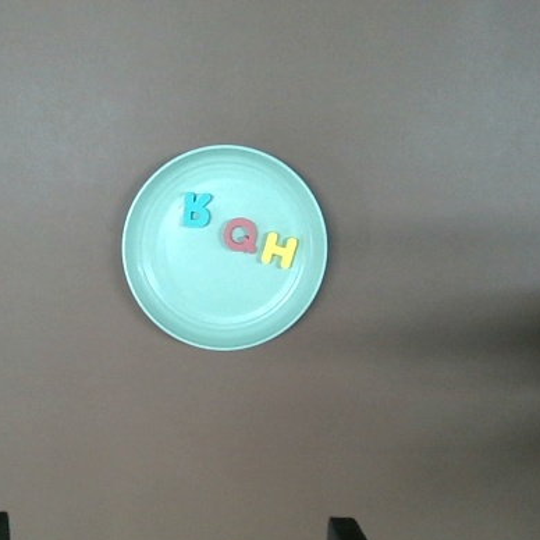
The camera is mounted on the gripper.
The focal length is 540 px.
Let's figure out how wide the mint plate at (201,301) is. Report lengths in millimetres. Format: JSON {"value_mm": 202}
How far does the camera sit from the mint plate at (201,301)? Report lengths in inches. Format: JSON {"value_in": 22.1}
